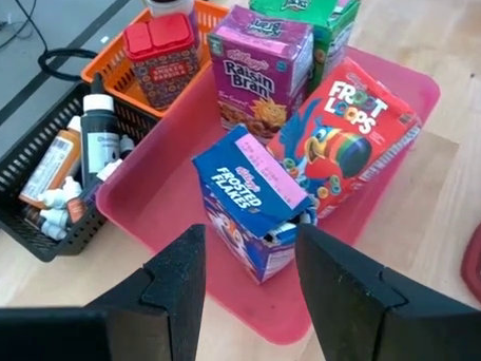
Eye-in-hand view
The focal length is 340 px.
Q: How far ahead along the tool axis is the pink tray near x=161, y=203 from the TCP in mm?
A: 206 mm
Q: Do you need to move left to be aligned with the pink tray near x=161, y=203? (yes/no)
A: yes
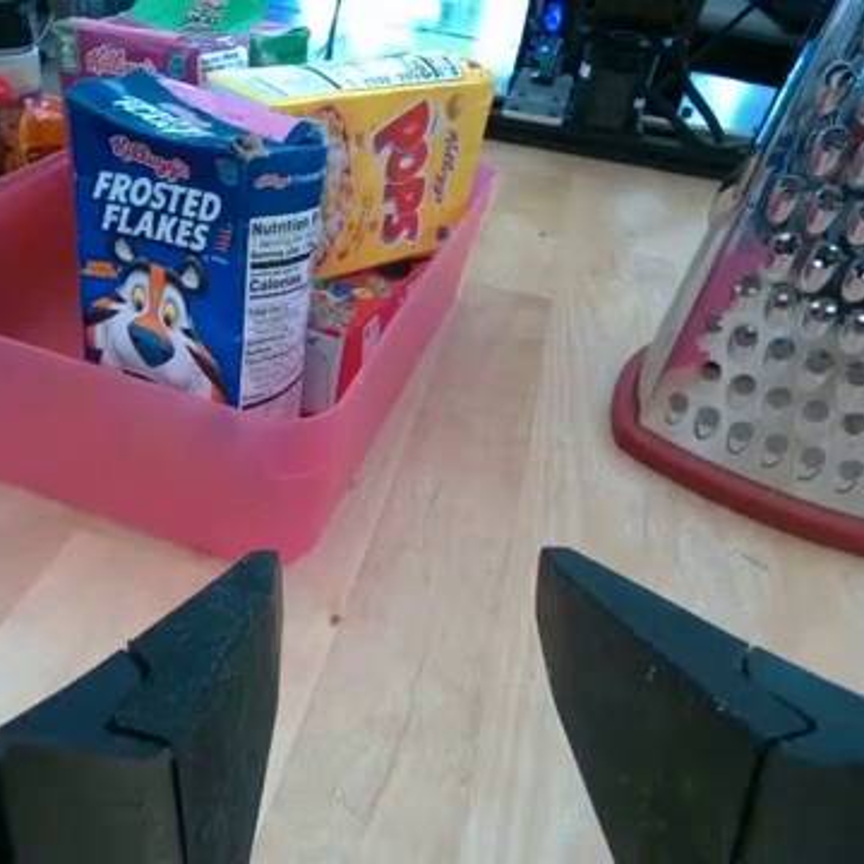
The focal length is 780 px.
Q: How far ahead along the tool axis is the blue cereal box near x=198, y=241 from the TCP in mm?
A: 145 mm
Q: Do you need to move left to be aligned with the blue cereal box near x=198, y=241? (yes/no)
A: yes
